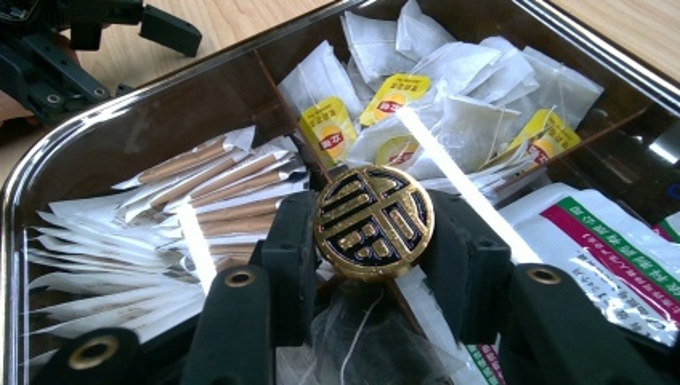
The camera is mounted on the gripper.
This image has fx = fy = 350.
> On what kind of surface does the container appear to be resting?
A light wood-grain tabletop.
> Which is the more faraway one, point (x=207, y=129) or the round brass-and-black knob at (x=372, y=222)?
Point (x=207, y=129) is the farther one.
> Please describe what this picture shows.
A black gripper holds a round gold-and-black knob above a divided container of tea bags, slim paper sticks and white packets.
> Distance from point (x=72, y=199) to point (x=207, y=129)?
About 73 millimetres apart.
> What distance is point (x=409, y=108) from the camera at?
The depth is 145 millimetres.
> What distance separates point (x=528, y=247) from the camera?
Maybe 119 millimetres.
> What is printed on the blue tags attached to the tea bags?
The tags are yellow, with a red logo.
